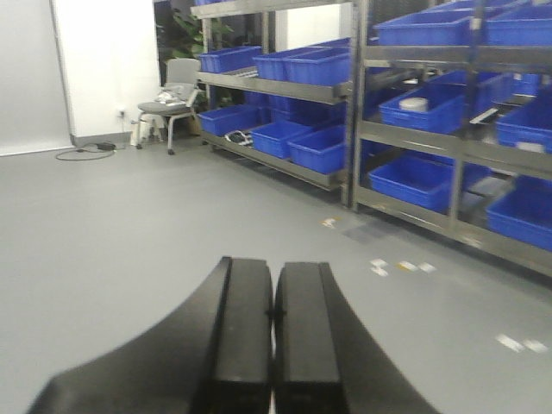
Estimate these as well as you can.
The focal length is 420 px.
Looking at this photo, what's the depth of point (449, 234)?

Approximately 6.6 ft.

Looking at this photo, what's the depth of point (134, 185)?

Approximately 10.1 ft.

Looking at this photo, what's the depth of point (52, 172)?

Approximately 11.4 ft.

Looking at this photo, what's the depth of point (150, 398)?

Approximately 0.2 ft.

